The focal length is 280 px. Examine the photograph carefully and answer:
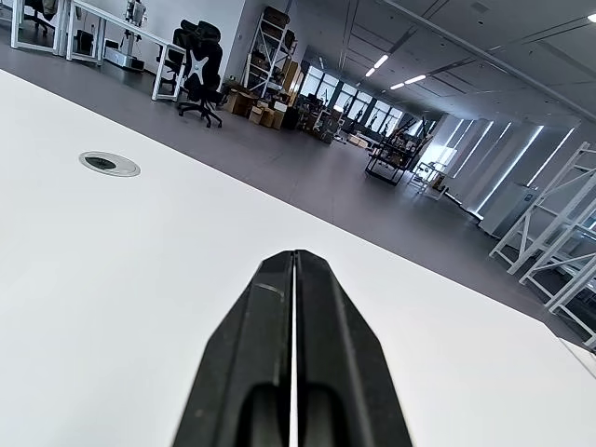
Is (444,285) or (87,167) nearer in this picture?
(87,167)

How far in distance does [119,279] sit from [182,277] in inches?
1.70

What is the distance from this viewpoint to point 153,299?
0.203 metres

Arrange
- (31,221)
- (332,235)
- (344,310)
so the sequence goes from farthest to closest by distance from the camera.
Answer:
(332,235) > (31,221) > (344,310)

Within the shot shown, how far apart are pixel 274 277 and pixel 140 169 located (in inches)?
13.79

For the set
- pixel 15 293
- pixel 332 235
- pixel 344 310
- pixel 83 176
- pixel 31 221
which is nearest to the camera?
pixel 344 310

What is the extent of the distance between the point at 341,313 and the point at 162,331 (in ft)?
0.528

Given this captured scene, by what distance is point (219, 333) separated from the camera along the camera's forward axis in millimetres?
62

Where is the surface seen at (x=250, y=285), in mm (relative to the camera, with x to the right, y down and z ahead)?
(-12, 12, 71)

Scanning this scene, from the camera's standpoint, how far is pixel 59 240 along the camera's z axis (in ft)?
0.698

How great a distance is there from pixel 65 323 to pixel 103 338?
0.023 m

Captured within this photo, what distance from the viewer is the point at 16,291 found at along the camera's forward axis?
16.8cm

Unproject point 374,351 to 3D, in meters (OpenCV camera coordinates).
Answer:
(0.017, 0.024, 0.061)

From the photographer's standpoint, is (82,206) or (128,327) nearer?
(128,327)

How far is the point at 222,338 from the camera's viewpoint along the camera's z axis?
61 mm

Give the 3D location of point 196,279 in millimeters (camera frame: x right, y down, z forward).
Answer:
(-84, 34, 236)

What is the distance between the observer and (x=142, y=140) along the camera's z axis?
0.433 m

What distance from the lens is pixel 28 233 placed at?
20.7cm

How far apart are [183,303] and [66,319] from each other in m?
0.068

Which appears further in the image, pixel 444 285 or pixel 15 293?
pixel 444 285

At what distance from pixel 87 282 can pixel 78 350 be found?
2.12 inches

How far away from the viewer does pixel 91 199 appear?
0.886 ft

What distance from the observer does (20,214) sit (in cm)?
21.8
